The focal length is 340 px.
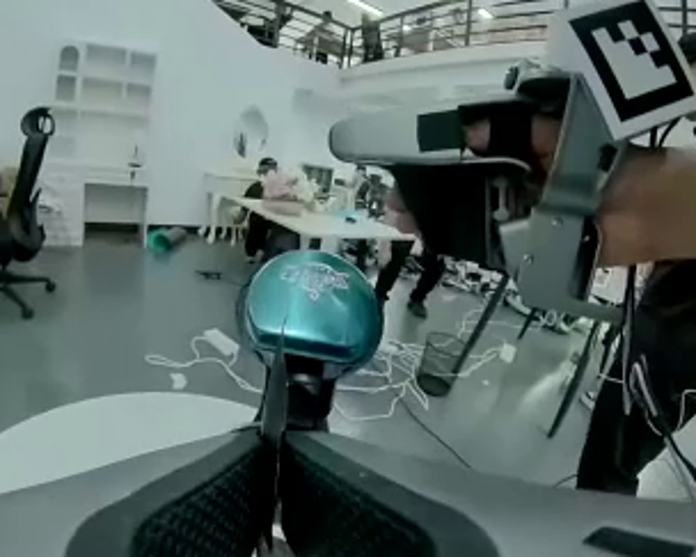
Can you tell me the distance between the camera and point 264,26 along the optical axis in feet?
17.05

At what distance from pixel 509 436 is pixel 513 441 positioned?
0.04m

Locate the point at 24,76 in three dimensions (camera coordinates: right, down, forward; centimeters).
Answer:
(-294.7, -194.4, 206.3)

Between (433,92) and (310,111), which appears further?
(310,111)

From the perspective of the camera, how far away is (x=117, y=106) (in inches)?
107.76

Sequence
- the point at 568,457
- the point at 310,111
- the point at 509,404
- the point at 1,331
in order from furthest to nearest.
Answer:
the point at 310,111
the point at 509,404
the point at 568,457
the point at 1,331

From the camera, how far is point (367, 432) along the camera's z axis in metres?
1.61

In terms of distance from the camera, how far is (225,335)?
204.8 centimetres

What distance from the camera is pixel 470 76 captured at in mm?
4322

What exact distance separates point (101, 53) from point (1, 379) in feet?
10.36

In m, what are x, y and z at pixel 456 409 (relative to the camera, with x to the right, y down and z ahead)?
(0.641, 0.745, 1.969)

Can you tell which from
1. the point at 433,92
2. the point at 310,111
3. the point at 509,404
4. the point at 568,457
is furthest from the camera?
the point at 310,111

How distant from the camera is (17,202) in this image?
1.30 m

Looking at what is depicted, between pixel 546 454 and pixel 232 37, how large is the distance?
15.639 ft

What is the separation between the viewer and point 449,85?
4.63 metres

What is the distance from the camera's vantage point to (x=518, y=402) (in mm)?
2193

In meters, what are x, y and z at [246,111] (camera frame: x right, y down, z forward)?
(-1.202, -2.097, 3.907)

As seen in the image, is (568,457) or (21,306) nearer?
(21,306)

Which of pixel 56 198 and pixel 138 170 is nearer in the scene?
pixel 56 198

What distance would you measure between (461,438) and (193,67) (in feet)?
13.58

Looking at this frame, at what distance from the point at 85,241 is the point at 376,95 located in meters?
5.18

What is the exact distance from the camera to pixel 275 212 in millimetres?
1733

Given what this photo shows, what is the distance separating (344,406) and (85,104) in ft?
11.54
